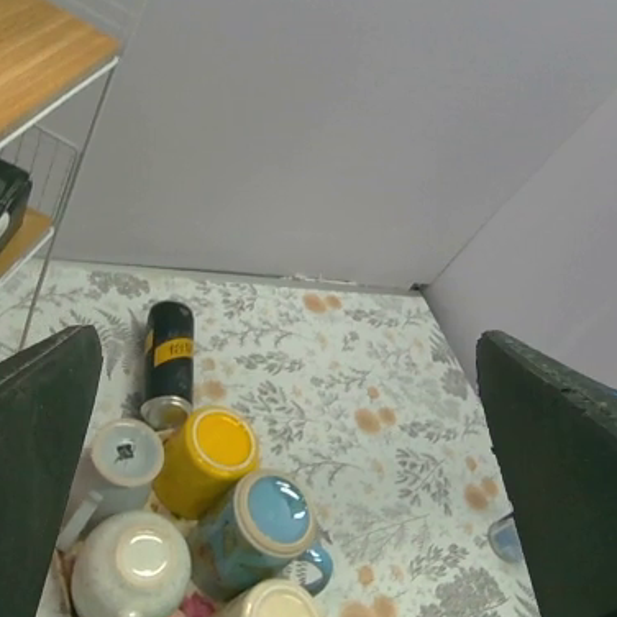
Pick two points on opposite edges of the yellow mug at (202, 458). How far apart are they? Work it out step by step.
Real size: about 11.6 cm
Edges: (158, 498), (245, 421)
Size in pixels = sqrt((245 - 158)^2 + (498 - 421)^2) = 116 px
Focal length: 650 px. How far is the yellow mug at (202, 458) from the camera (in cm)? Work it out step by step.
Distance from the camera = focal length * real size / size in pixels = 650 * 11.6 / 116 = 65.0 cm
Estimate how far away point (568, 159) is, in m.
0.98
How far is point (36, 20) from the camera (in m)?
0.38
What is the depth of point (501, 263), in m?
1.06
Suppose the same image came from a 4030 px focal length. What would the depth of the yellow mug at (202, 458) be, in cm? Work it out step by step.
Distance from the camera = focal length * real size / size in pixels = 4030 * 11.6 / 116 = 403.0 cm
